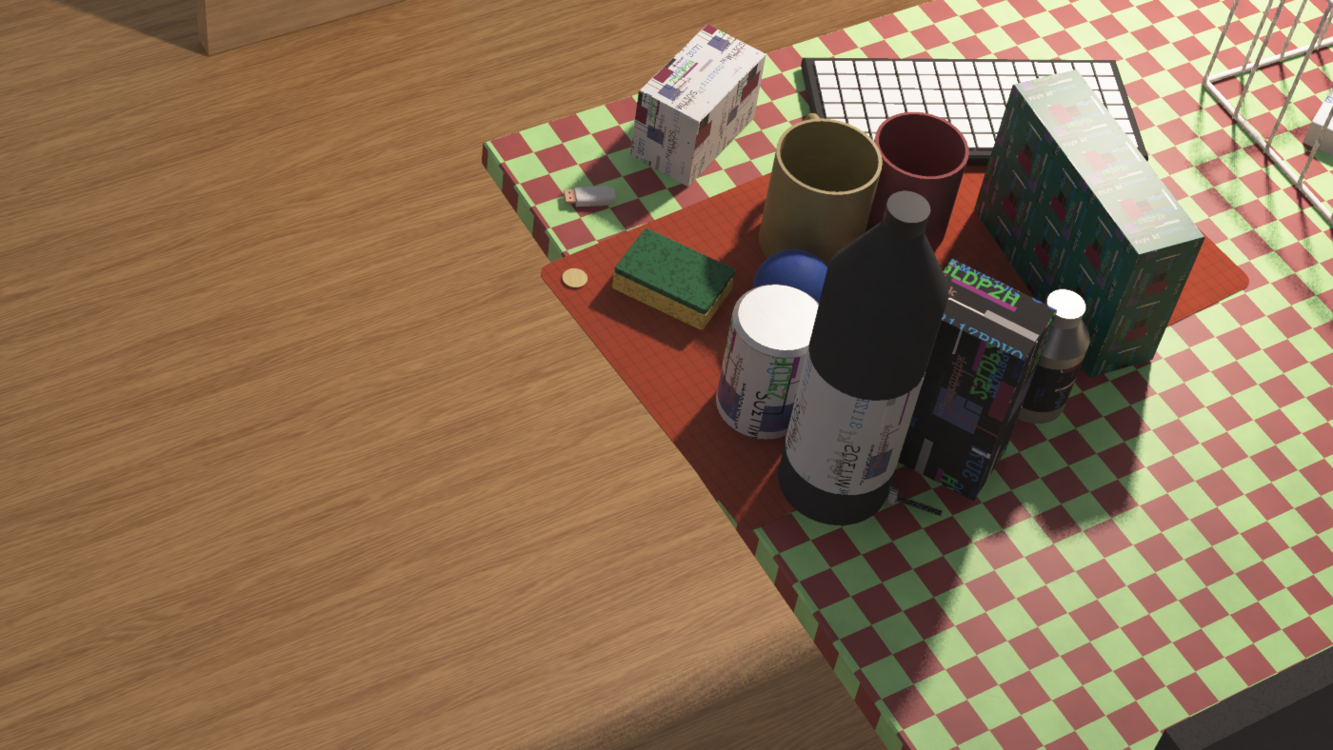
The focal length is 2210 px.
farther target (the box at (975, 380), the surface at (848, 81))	The surface at (848, 81).
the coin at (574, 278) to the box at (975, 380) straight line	0.4 m.
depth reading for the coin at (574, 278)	1.8 m.
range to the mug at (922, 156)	1.9 m.
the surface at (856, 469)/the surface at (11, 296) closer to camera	The surface at (856, 469).
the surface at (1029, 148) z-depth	1.8 m.
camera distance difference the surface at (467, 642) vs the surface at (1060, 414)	0.9 m.
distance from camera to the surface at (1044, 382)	1.8 m.
